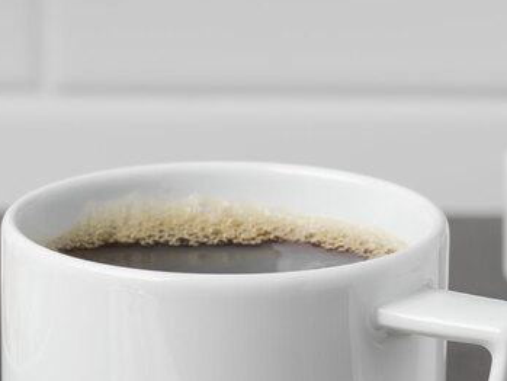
[request] At what distance from the camera does the mug rim appear? A rough figure will do.
[reply] approx. 40 centimetres
[request] Estimate how far from the lens pixel 311,326 is. A rough figure will do.
[reply] approx. 40 centimetres
[request] camera to pixel 366,307 distance pls
A rough figure will do.
[reply] approx. 41 centimetres
